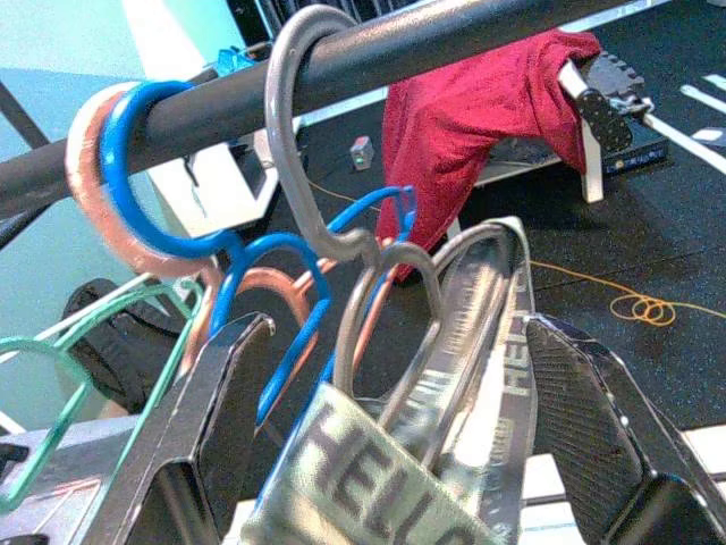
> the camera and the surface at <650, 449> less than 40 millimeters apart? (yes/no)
no
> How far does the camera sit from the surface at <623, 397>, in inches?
Estimated at 3.0 inches.
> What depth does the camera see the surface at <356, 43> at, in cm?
Roughly 11.6 centimeters from the viewpoint.
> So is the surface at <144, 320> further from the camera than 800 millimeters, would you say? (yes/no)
yes
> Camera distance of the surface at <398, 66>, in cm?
It's 11.8 centimeters away.
